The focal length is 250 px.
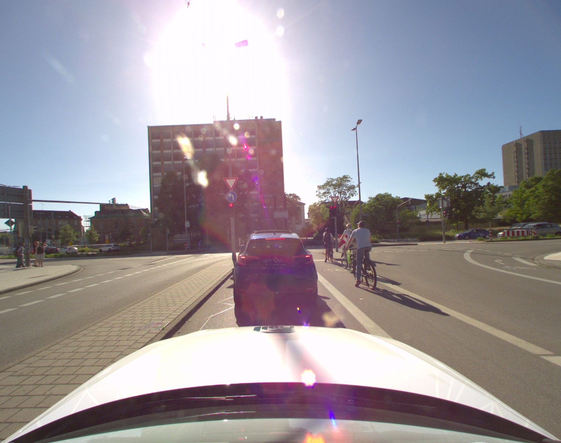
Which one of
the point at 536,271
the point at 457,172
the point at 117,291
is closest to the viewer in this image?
the point at 117,291

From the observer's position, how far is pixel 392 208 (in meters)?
41.8

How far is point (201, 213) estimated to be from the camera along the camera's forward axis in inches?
1933

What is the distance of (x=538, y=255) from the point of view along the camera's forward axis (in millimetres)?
12380

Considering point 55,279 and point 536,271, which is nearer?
point 536,271

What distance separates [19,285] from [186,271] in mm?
5817

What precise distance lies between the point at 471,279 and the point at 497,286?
1079 millimetres

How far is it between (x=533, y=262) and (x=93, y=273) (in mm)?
19888

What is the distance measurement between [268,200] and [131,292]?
242ft

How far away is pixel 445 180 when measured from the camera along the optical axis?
4657cm

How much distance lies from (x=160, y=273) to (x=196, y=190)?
41520mm

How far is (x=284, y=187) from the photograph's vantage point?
264 ft

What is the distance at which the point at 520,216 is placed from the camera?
157 feet

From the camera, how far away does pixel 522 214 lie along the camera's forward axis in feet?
155

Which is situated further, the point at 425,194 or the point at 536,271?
the point at 425,194

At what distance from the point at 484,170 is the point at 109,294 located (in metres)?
58.1

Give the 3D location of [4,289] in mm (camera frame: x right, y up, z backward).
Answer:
(-9358, -2267, -7942)

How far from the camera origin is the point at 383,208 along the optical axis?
141 feet

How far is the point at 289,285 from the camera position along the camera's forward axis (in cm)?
491

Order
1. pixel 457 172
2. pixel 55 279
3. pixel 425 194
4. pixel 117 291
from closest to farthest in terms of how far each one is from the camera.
pixel 117 291 → pixel 55 279 → pixel 457 172 → pixel 425 194

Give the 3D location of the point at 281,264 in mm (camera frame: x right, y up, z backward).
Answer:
(8, -842, -4940)

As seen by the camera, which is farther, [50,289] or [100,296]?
[50,289]

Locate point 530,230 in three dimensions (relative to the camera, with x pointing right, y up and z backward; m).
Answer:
(22.89, -0.89, -23.93)
